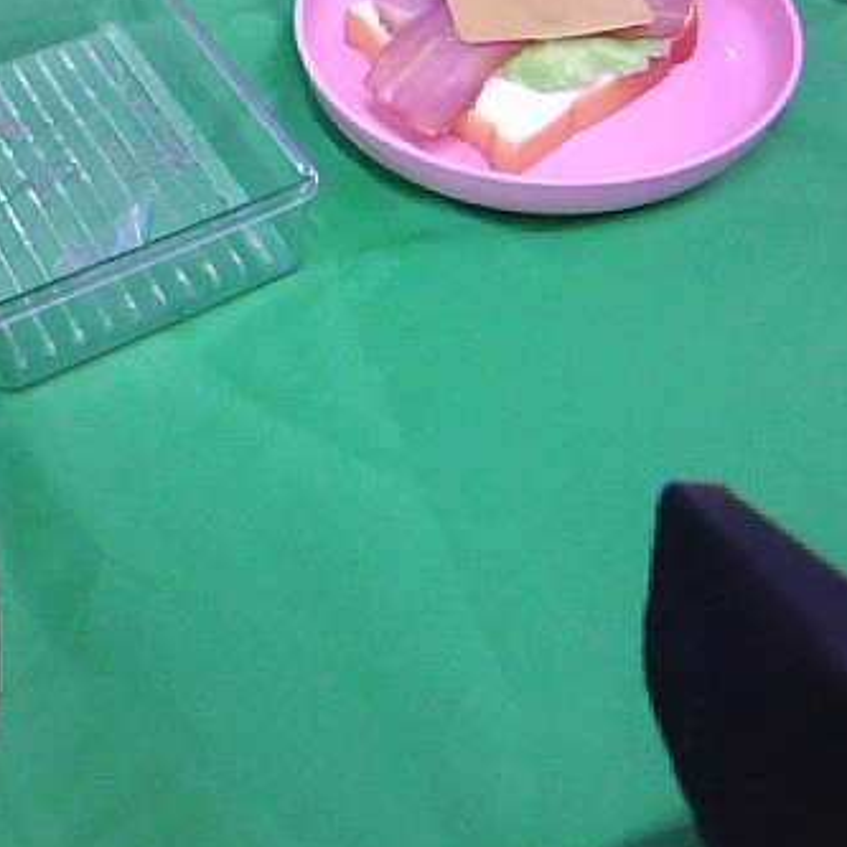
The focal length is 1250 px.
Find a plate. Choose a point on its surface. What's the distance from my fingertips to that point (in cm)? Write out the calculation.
Where the fingertips would meet: at (311, 579), depth ≈ 12.1 cm
Plate: at (716, 103), depth ≈ 52.8 cm
Forward = object depth − fingertip depth = 52.8 − 12.1 = 40.7 cm
Right of the fingertips ≈ 17.0 cm
Down from the fingertips ≈ -9.3 cm
Total distance = √(forward² + right² + down²) = √(40.7² + 17.0² + (-9.3)²) = 45.1 cm
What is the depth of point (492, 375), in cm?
44.4
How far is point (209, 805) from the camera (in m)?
0.347
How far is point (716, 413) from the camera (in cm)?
43.2
